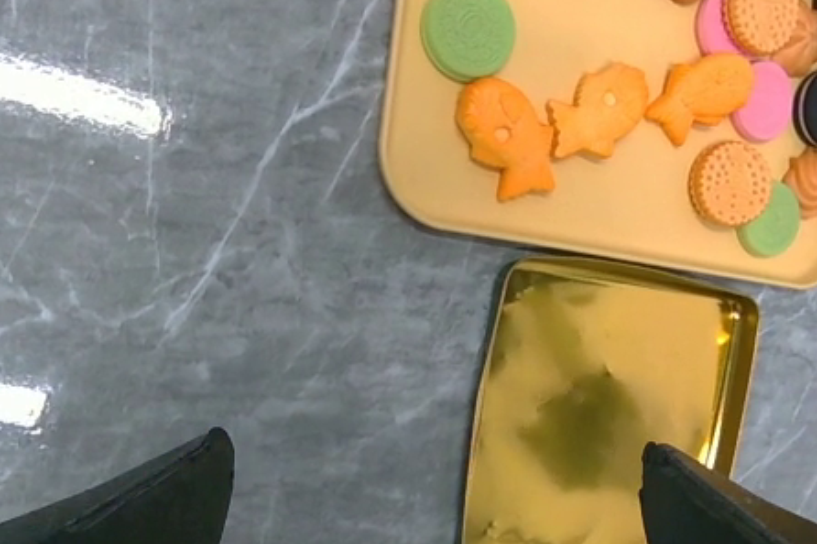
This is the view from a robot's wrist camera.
Tell me: right or left, which direction moves the gripper toward the tray located at (x=614, y=356)? right
Horizontal position check: is the pink disc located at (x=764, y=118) right or left of the tray located at (x=614, y=356) in the image? right
From the wrist camera's view, toward which side should the tan cookie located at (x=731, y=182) be moved to get in line with the gripper? left
In this photo, which way must the tray located at (x=614, y=356) travel vertically to reach the pink disc: up or down? up
Picture-wise, does getting the tan cookie to the tray located at (x=614, y=356) require moving it down or up? down
